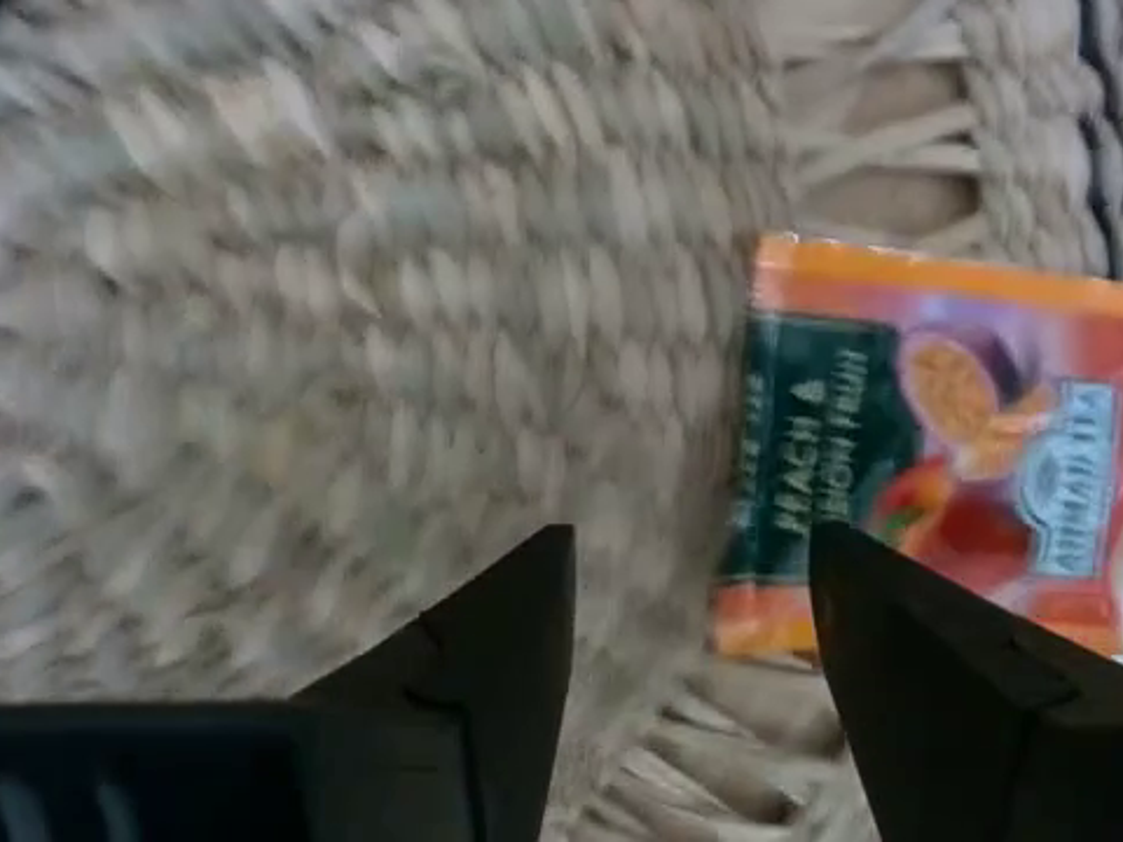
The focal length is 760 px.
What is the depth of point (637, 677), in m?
0.119
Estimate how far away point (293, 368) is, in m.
0.099
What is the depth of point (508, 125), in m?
0.100
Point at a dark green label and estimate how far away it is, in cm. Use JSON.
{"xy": [829, 443], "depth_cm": 10.9}
